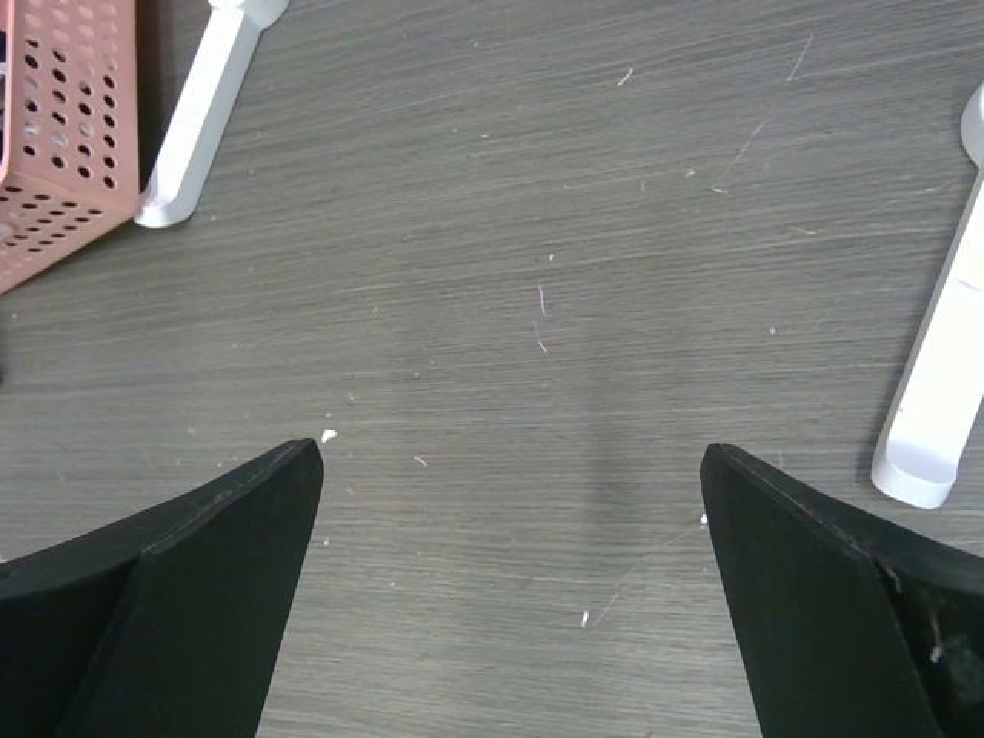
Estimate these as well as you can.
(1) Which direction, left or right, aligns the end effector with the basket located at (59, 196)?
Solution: Left.
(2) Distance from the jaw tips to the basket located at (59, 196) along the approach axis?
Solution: Approx. 25.8 cm.
